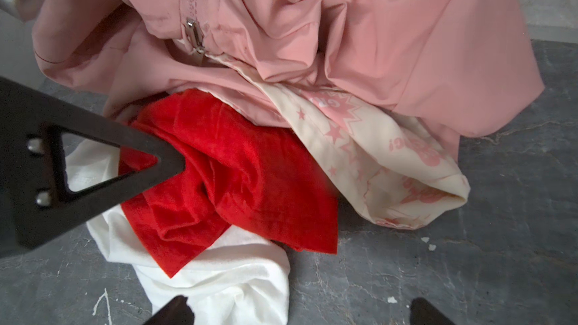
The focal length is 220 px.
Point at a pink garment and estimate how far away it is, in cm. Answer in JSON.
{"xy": [421, 44], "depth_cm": 15.5}
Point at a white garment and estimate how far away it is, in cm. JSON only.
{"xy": [232, 282], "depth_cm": 17.8}
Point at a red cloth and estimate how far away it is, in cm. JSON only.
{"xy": [252, 182], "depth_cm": 13.7}
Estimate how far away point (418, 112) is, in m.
0.169
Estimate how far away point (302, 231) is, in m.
0.158
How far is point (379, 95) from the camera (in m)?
0.171
